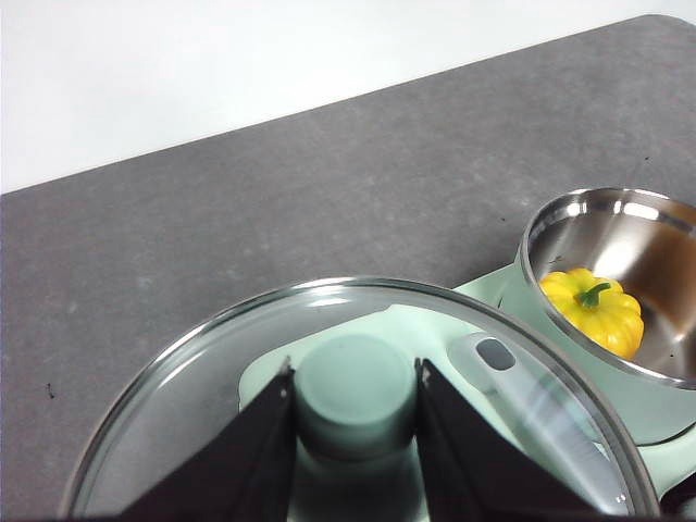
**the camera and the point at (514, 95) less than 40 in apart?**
yep

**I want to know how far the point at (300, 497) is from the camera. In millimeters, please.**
approximately 112 mm

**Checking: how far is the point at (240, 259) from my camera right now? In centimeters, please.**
approximately 49.2 cm

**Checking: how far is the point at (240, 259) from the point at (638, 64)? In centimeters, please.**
approximately 67.7 cm

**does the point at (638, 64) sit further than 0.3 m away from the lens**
yep

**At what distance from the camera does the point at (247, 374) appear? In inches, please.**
approximately 6.8 in

